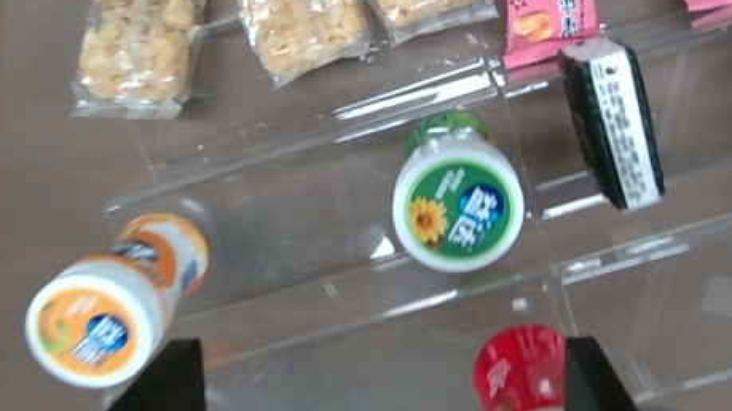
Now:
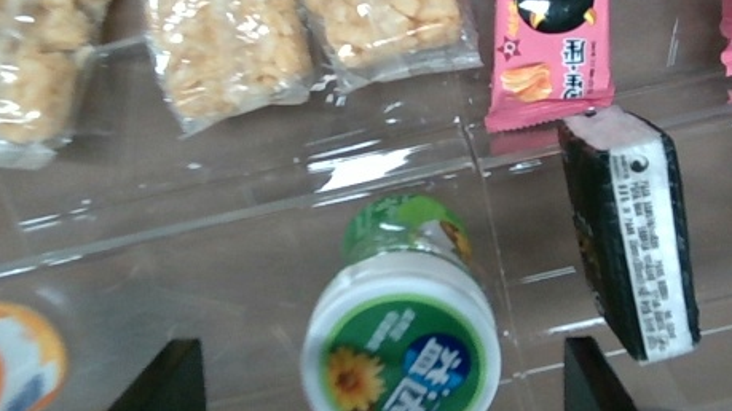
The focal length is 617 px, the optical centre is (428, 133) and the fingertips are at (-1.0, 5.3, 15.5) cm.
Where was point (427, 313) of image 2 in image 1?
[473, 171]
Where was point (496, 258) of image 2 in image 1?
[519, 159]
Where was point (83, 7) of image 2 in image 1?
out of view
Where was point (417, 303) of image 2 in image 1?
[465, 165]
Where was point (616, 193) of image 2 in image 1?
[596, 90]
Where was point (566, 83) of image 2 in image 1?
[563, 25]
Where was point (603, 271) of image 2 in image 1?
[593, 149]
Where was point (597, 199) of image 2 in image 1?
[584, 98]
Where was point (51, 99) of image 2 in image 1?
[176, 67]
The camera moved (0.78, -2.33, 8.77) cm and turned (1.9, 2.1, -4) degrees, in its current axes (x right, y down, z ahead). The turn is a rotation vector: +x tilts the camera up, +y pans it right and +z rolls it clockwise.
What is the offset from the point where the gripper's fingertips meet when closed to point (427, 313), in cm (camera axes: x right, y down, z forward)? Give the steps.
Match in image 1: (473, 171)
Lens distortion: small
With the camera's turn undone = (473, 171) rotated by (-1.9, -2.1, 4) degrees = (447, 194)
Disparity in y = 194 - 313 = -119 px
Pixels from centre = 194 - 133 = 61 px
Depth = (focal length × move down - pixels from centre × move ahead) / disparity = (617 × (-2.33) - 61 × 8.77) / (-119) = (-1437.61 - 534.97) / (-119) = -1972.58 / (-119) = 16.6 cm
Right of the camera = (x - centre x) × depth / focal length = (427 - 428) × 16.6 / 617 = 0.0 cm
Down from the camera = (y - centre y) × depth / focal length = (313 - 133) × 16.6 / 617 = 4.8 cm
From the fingertips = (right, down, depth) - fingertips = (0.0, 4.8, 16.6) - (-1.0, 5.3, 15.5) = (1.0, -0.5, 1.1) cm
Is that point where the fingertips would close? maybe
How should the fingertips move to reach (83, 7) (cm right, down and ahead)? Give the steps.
Match in image 1: out of view, so can't triangulate
Estimated depth ≈ 28.6 cm
Right of the camera = (x - centre x) × depth / focal length = (83 - 428) × 28.6 / 617 = -16.0 cm
Down from the camera = (y - centre y) × depth / focal length = (7 - 133) × 28.6 / 617 = -5.8 cm
From the fingertips = (right, down, depth) - fingertips = (-16.0, -5.8, 28.6) - (-1.0, 5.3, 15.5) = (-15.0, -11.1, 13.1) cm
Is that point where the fingertips would close? no
